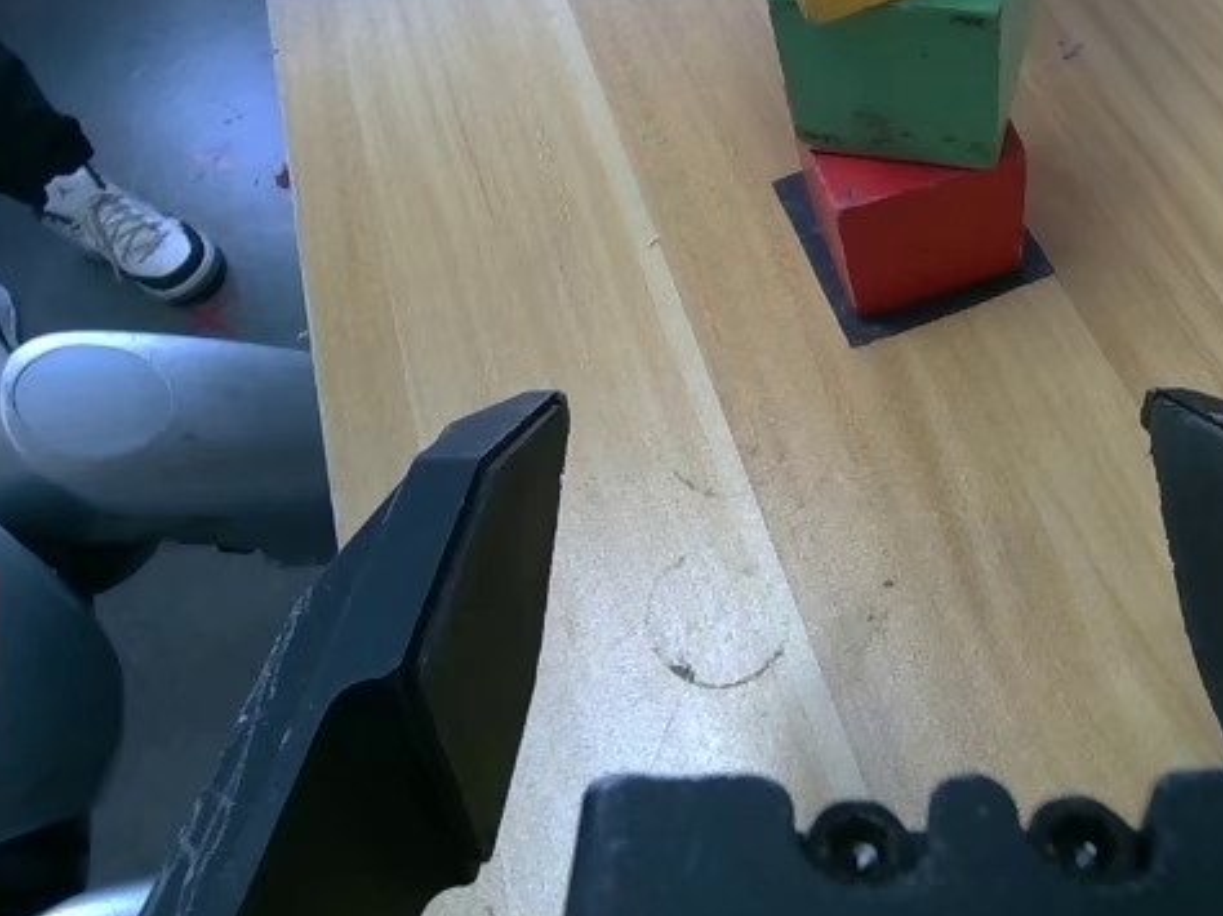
(1) Tell me the width of the shoe at pixel (x=153, y=248) in the real world.
Solution: 3.8 in
(2) The shoe at pixel (x=153, y=248) length?
Solution: 10.2 in
